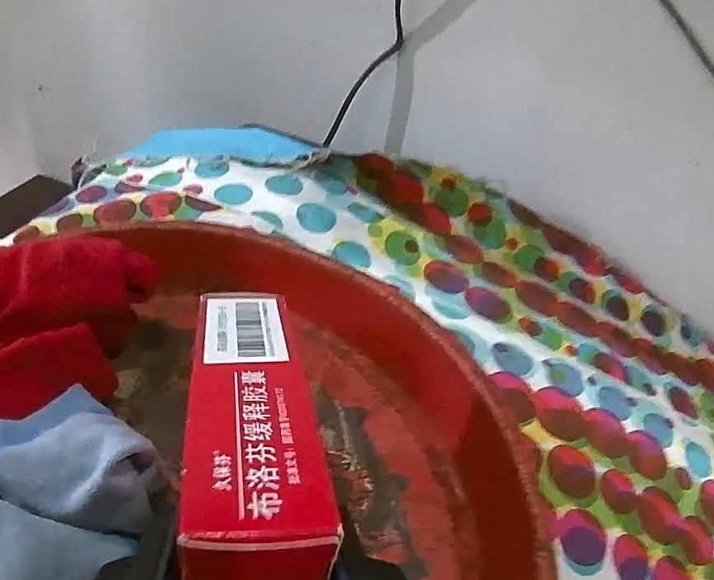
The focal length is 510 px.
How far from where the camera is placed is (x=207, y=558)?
0.252ft

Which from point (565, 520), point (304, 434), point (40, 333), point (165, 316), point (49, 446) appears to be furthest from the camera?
point (165, 316)

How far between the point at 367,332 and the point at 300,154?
154 millimetres

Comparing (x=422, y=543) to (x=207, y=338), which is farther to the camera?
(x=422, y=543)

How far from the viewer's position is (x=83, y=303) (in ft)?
0.620

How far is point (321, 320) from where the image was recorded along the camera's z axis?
0.260 m

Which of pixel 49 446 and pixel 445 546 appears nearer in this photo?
pixel 49 446

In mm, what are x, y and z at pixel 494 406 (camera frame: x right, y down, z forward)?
(56, 44, 194)

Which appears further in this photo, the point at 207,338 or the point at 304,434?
the point at 207,338

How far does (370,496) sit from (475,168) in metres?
0.269

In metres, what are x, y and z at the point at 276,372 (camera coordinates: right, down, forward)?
(-0.020, 0.020, 0.124)

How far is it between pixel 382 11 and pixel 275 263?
0.742 ft

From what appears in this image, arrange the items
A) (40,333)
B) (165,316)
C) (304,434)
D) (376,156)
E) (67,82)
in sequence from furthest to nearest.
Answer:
(67,82)
(376,156)
(165,316)
(40,333)
(304,434)

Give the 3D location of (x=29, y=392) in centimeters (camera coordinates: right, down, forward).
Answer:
(-12.6, 3.6, 16.5)

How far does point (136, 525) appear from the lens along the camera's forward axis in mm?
135

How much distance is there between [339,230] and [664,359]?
237 mm

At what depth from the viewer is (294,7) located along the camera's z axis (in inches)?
14.55

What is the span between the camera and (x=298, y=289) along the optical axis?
0.848ft

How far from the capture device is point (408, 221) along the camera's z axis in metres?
0.346

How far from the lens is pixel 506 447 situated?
0.598ft

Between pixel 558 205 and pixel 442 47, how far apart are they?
0.456 ft

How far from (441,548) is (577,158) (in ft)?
0.912

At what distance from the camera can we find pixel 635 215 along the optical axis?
1.080 feet
